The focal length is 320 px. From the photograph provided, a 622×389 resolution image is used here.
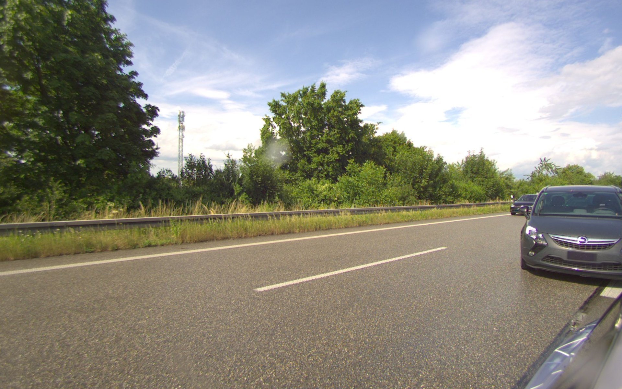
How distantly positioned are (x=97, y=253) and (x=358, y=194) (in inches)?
596

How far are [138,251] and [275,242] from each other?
140 inches

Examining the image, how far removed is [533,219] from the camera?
19.6ft

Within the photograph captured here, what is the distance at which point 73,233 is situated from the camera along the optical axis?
788cm

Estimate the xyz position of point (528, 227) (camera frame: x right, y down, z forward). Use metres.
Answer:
(4.15, 0.66, 6.03)

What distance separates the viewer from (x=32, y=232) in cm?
761

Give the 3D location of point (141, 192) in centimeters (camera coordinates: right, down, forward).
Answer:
(-611, 5, 1187)

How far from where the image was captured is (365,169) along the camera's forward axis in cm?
1918

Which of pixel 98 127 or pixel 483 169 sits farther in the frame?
pixel 483 169

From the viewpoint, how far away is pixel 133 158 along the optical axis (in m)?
12.0

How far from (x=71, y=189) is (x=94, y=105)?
2911 millimetres

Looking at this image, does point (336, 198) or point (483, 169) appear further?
point (483, 169)

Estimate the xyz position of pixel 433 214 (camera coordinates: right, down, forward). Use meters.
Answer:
(7.44, 1.32, 18.94)

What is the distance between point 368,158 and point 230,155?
1277 cm

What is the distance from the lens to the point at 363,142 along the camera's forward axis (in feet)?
90.5

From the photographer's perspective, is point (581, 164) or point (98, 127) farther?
point (581, 164)

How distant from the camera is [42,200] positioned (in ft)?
32.7

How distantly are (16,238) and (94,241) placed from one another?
1463mm

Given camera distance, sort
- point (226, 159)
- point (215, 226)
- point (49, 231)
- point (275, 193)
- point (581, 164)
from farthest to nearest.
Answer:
point (581, 164) > point (226, 159) > point (275, 193) > point (215, 226) > point (49, 231)

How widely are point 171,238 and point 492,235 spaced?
10306 millimetres

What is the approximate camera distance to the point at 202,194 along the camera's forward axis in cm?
1452

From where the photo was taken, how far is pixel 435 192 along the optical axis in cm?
2591

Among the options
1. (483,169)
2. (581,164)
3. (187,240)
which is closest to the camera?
(187,240)
